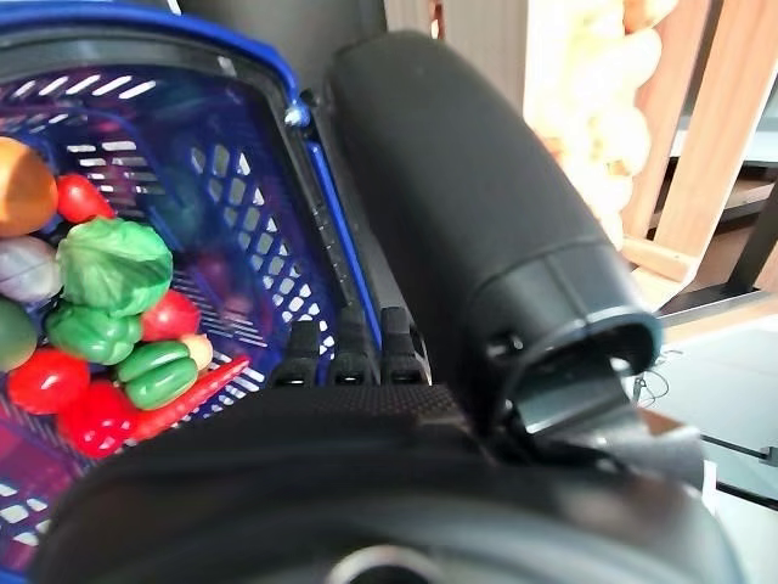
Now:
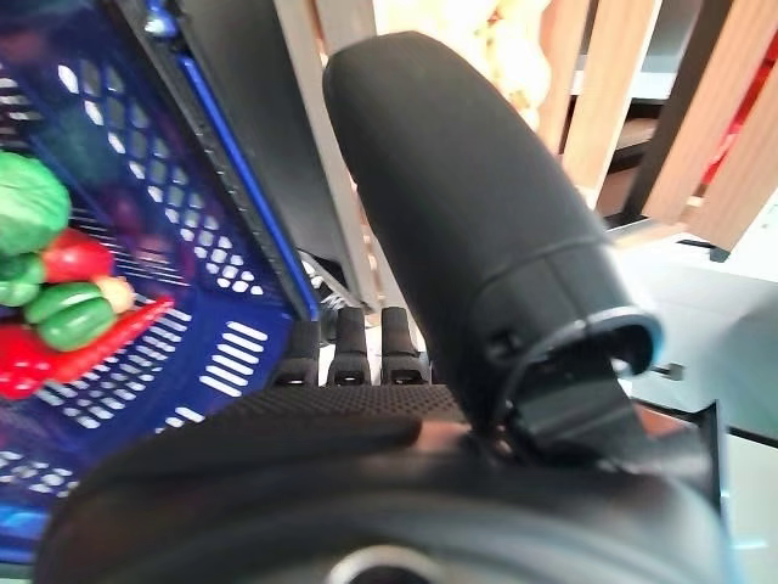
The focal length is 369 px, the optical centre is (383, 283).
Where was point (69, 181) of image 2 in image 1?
[175, 247]
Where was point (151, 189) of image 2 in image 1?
[253, 257]
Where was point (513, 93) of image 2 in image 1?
[611, 162]
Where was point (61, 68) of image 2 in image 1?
[194, 150]
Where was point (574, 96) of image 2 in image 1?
[674, 158]
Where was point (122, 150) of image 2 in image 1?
[234, 223]
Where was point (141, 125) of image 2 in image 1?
[259, 203]
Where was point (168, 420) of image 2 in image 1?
hidden
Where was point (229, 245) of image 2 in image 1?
[316, 311]
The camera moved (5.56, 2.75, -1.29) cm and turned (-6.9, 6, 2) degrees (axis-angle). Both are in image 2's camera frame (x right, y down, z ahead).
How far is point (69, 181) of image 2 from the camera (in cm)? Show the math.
Match in image 1: (175, 247)
Lens distortion: small
With the camera's turn undone = (175, 247) rotated by (6.9, -6, -2) degrees = (114, 206)
Parallax in x = 114 - 69 = 45 px
Pixels from centre = 114 - 383 = -269 px
Depth = (focal length * move right - pixels from centre * move ahead) / parallax = (369 * 5.56 - (-269) * (-1.29)) / 45 = (2051.64 - 347.01) / 45 = 1704.63 / 45 = 37.9 cm
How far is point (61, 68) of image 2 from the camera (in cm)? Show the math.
Match in image 1: (194, 150)
Lens distortion: small
With the camera's turn undone = (194, 150) rotated by (6.9, -6, -2) degrees = (124, 95)
Parallax in x = 124 - 61 = 63 px
Pixels from centre = 124 - 383 = -259 px
Depth = (focal length * move right - pixels from centre * move ahead) / parallax = (369 * 5.56 - (-259) * (-1.29)) / 63 = (2051.64 - 334.11) / 63 = 1717.53 / 63 = 27.3 cm
